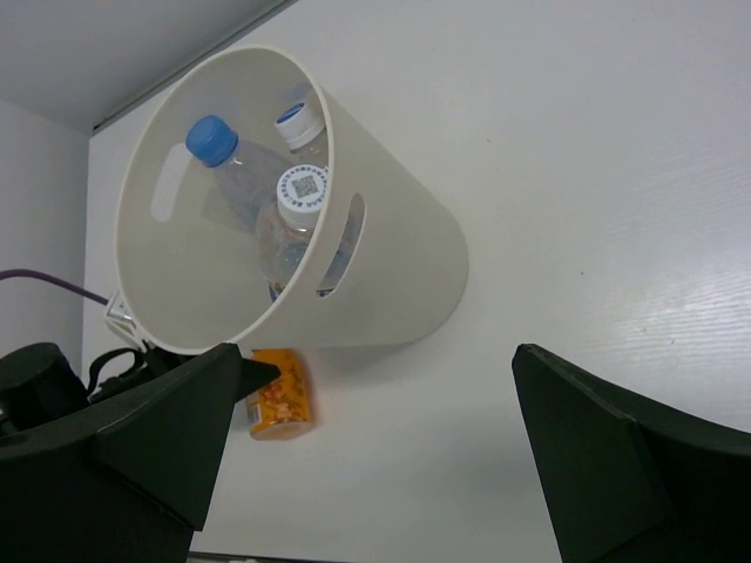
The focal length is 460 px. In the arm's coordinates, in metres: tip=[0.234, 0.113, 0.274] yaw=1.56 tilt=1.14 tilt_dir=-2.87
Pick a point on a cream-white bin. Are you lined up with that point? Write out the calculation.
Cream-white bin: at (194, 287)
Going straight down, the gripper lands at: (555, 371)
Error right in the picture ~ -0.220 m
Error up in the picture ~ 0.063 m
Picture right, in the arm's axes = (cos(yaw), sin(yaw)) = (cos(1.56), sin(1.56)) = (0.011, 1.000)
Picture up, in the arm's axes = (-sin(yaw), cos(yaw)) = (-1.000, 0.011)
Move = error right * picture right + error up * picture up = -0.220 * (0.011, 1.000) + 0.063 * (-1.000, 0.011) = (-0.065, -0.219) m
Goal = tip + move = (0.234, 0.113) + (-0.065, -0.219) = (0.169, -0.106) m
Distance to move = sqrt((-0.065)**2 + (-0.219)**2) = 0.228 m
Lined up (within 0.02 m)? 0.228 >= 0.02, so no
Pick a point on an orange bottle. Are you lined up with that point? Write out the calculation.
Orange bottle: at (279, 413)
Going straight down, the gripper lands at: (555, 371)
Error right in the picture ~ -0.252 m
Error up in the picture ~ -0.037 m
Picture right, in the arm's axes = (cos(yaw), sin(yaw)) = (cos(1.56), sin(1.56)) = (0.011, 1.000)
Picture up, in the arm's axes = (-sin(yaw), cos(yaw)) = (-1.000, 0.011)
Move = error right * picture right + error up * picture up = -0.252 * (0.011, 1.000) + (-0.037) * (-1.000, 0.011) = (0.034, -0.252) m
Goal = tip + move = (0.234, 0.113) + (0.034, -0.252) = (0.268, -0.139) m
Distance to move = sqrt(0.034**2 + (-0.252)**2) = 0.254 m
Lined up (within 0.02 m)? 0.254 >= 0.02, so no
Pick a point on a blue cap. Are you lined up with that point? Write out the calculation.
Blue cap: at (212, 141)
Going straight down, the gripper lands at: (555, 371)
Error right in the picture ~ -0.167 m
Error up in the picture ~ 0.153 m
Picture right, in the arm's axes = (cos(yaw), sin(yaw)) = (cos(1.56), sin(1.56)) = (0.011, 1.000)
Picture up, in the arm's axes = (-sin(yaw), cos(yaw)) = (-1.000, 0.011)
Move = error right * picture right + error up * picture up = -0.167 * (0.011, 1.000) + 0.153 * (-1.000, 0.011) = (-0.155, -0.165) m
Goal = tip + move = (0.234, 0.113) + (-0.155, -0.165) = (0.079, -0.052) m
Distance to move = sqrt((-0.155)**2 + (-0.165)**2) = 0.226 m
Lined up (within 0.02 m)? 0.226 >= 0.02, so no
